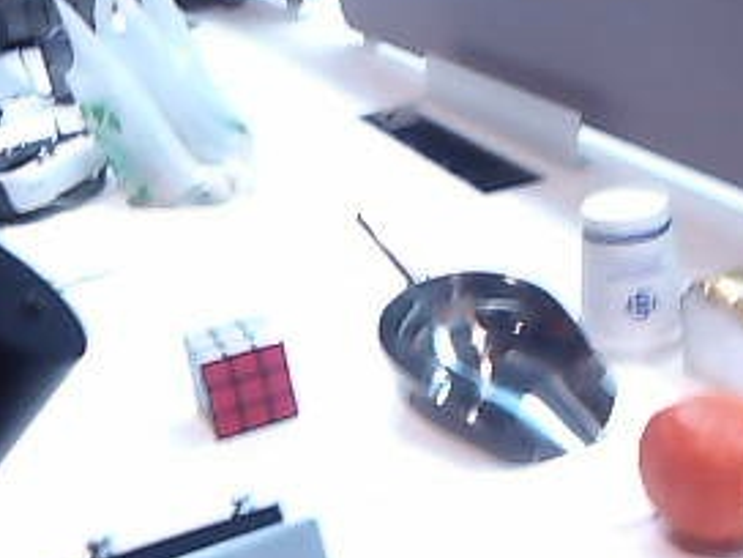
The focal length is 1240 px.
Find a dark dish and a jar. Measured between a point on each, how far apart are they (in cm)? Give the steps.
Dark dish: pixel (493, 362), depth ≈ 76.3 cm
Jar: pixel (626, 263), depth ≈ 77.0 cm
Gap across the image ≈ 10.4 cm
Depth gap = 77.0 - 76.3 = 0.7 cm
Total distance = √(gap across the image² + depth gap²) = √(10.4² + 0.7²) = 10.4 cm
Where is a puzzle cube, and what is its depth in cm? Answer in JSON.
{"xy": [241, 378], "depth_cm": 77.8}
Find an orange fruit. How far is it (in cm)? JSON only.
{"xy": [697, 466], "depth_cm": 57.7}
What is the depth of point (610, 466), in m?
0.690
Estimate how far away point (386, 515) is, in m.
0.684
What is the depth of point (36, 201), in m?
1.277
